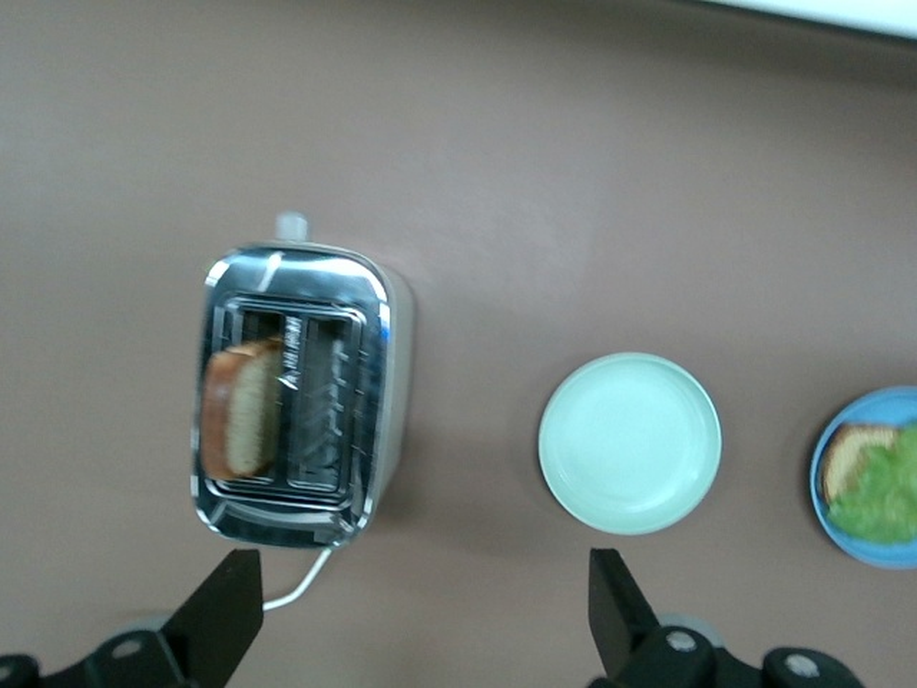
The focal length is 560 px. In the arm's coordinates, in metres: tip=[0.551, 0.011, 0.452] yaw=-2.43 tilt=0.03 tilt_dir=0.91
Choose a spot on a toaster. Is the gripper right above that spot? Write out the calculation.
Toaster: pixel (333, 314)
Where the gripper would land: (465, 368)
Offset right in the picture ≈ -0.099 m
Offset up in the picture ≈ 0.066 m
Picture right, in the arm's axes = (cos(yaw), sin(yaw)) = (cos(-2.43), sin(-2.43)) = (-0.757, -0.653)
Picture up, in the arm's axes = (-sin(yaw), cos(yaw)) = (0.653, -0.757)
Move = offset right · picture right + offset up · picture up = -0.099 · (-0.757, -0.653) + 0.066 · (0.653, -0.757) = (0.118, 0.015) m
Goal = tip + move = (0.551, 0.011) + (0.118, 0.015) = (0.669, 0.026) m
Distance to move = √(0.118² + 0.015²) = 0.119 m
Lined up (within 0.02 m)? 0.119 ≥ 0.02, so no
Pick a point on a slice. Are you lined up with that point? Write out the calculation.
Slice: pixel (239, 404)
Where the gripper would land: (465, 368)
Offset right in the picture ≈ -0.162 m
Offset up in the picture ≈ 0.002 m
Picture right, in the arm's axes = (cos(yaw), sin(yaw)) = (cos(-2.43), sin(-2.43)) = (-0.757, -0.653)
Picture up, in the arm's axes = (-sin(yaw), cos(yaw)) = (0.653, -0.757)
Move = offset right · picture right + offset up · picture up = -0.162 · (-0.757, -0.653) + 0.002 · (0.653, -0.757) = (0.124, 0.104) m
Goal = tip + move = (0.551, 0.011) + (0.124, 0.104) = (0.675, 0.115) m
Distance to move = √(0.124² + 0.104²) = 0.162 m
Lined up (within 0.02 m)? 0.162 ≥ 0.02, so no
